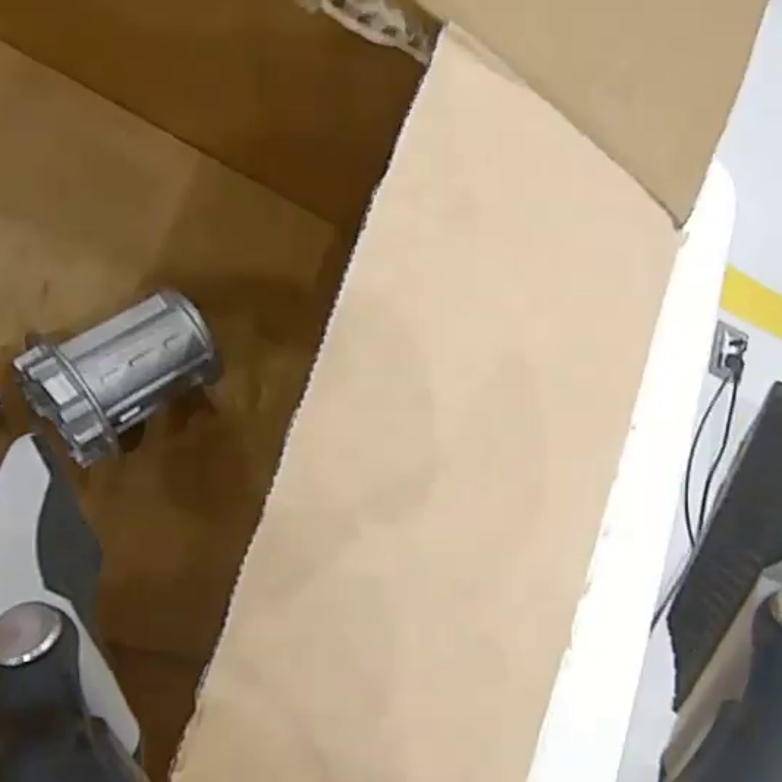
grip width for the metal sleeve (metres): 0.04
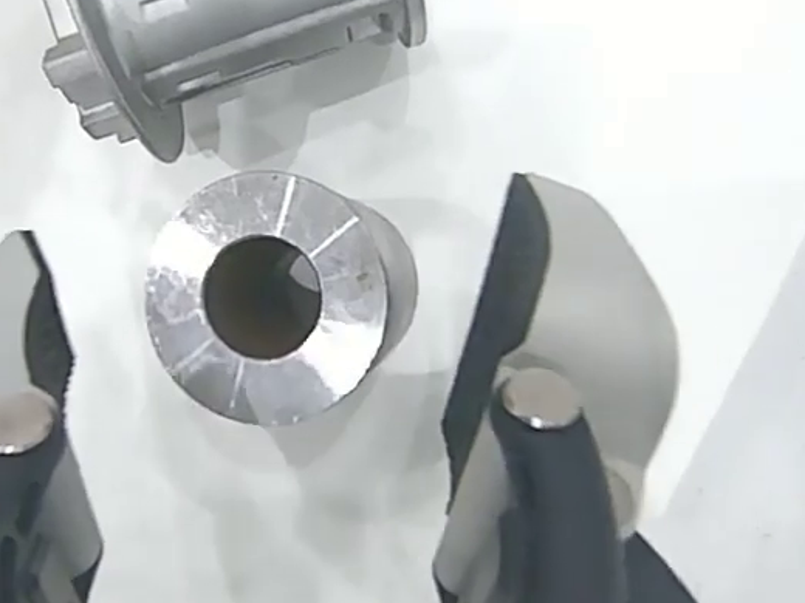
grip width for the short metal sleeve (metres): 0.04
